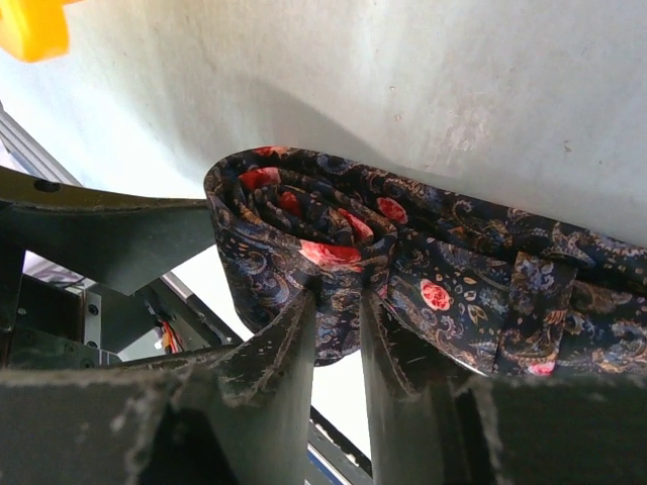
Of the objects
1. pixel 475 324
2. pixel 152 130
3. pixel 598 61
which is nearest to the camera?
pixel 598 61

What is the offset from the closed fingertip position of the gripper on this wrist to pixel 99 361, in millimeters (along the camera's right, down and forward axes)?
(-102, 34, 43)

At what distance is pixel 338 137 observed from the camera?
0.145 meters

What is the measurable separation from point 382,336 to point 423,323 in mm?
52

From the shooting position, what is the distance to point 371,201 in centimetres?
14.6

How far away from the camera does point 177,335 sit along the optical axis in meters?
0.397

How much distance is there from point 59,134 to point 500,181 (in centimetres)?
36.8

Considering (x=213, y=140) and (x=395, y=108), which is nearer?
(x=395, y=108)

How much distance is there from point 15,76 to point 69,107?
0.094 m

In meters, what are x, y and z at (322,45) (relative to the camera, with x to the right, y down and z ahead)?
(0.000, -0.058, 0.128)

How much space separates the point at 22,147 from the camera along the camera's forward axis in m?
0.478

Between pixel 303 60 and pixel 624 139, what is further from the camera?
pixel 303 60

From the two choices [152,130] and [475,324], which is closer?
[475,324]

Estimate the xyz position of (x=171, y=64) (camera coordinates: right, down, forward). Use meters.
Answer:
(-0.066, -0.077, 0.190)

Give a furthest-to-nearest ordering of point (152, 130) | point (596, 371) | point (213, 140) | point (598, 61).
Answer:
point (152, 130) > point (213, 140) > point (596, 371) > point (598, 61)

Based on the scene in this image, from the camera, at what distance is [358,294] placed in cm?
14.2

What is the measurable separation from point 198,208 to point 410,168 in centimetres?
10.1

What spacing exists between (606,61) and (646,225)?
3.7 cm

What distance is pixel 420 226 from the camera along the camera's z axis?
0.136 m

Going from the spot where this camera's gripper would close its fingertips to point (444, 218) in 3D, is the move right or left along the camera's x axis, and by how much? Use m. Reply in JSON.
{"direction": "right", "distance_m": 0.031}

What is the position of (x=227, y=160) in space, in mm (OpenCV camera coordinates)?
(-34, -30, 158)

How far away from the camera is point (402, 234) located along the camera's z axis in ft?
0.456

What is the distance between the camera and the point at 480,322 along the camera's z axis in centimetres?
12.6

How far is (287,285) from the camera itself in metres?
0.148

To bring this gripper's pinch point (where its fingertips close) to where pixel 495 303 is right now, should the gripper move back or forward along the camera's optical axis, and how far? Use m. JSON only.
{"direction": "back", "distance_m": 0.030}

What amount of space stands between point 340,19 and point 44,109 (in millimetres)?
329

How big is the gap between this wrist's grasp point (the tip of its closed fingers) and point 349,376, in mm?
100
